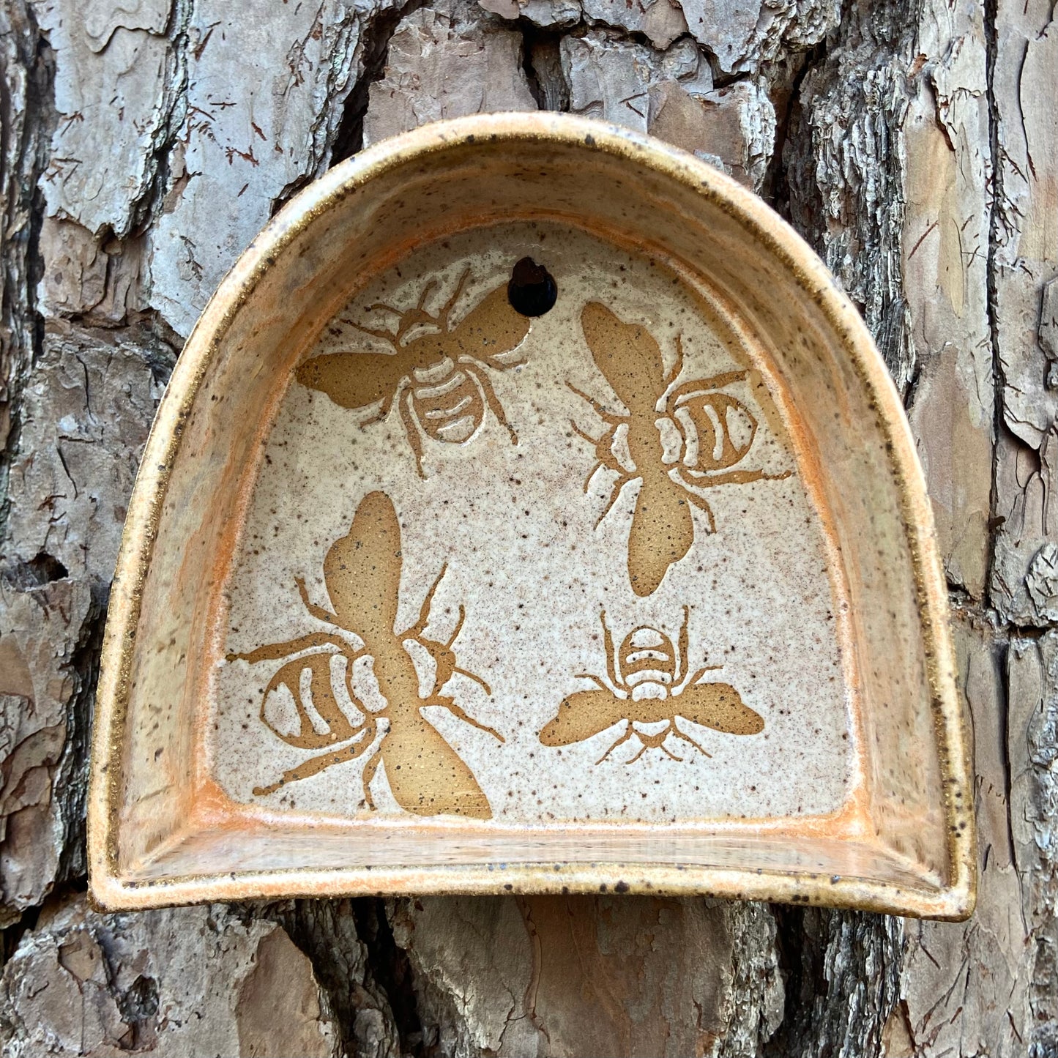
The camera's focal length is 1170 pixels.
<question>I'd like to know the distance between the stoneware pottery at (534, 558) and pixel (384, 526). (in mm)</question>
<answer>25 millimetres</answer>
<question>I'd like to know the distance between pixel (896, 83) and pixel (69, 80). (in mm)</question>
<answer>140 millimetres</answer>
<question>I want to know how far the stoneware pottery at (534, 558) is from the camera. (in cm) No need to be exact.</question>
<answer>The stoneware pottery at (534, 558) sits about 19 centimetres away.</answer>
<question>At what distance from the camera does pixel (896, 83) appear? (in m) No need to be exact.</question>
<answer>It's about 0.20 metres away.</answer>
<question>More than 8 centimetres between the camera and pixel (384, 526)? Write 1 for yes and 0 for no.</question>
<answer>1</answer>
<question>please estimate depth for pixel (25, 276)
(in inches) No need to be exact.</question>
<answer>Maybe 8 inches.</answer>
